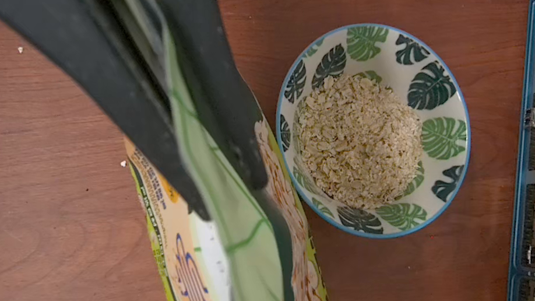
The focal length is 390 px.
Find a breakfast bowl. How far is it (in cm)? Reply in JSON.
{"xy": [440, 90], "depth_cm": 25.6}
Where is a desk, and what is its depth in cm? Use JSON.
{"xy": [16, 230], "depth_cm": 24.9}
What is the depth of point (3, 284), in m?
0.245
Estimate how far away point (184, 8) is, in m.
0.070
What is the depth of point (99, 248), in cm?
25.6
